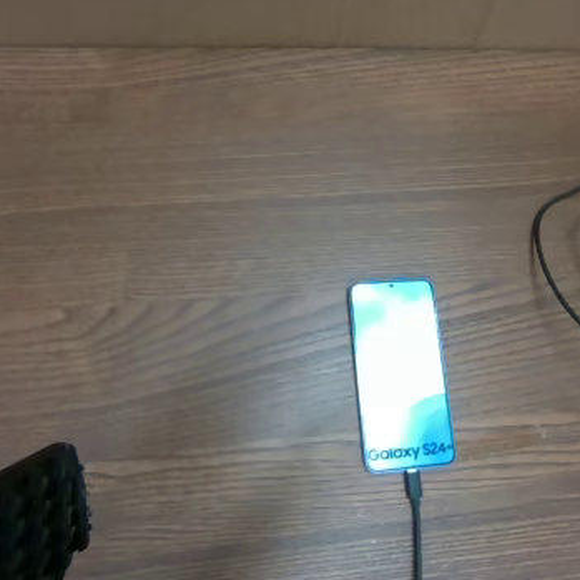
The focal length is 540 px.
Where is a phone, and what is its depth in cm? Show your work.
Position in the image: (401, 383)
Edges: (391, 281), (410, 468)
Span in pixels = √((410 - 391)² + (468 - 281)²) = 188 px
Physical span ≈ 15.6 cm
Distance from the camera = focal length · physical span / span in pixels = 540 · 15.6 / 188 = 44.8 cm
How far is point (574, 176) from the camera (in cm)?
54.4
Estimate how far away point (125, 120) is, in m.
0.49
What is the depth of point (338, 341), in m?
0.46
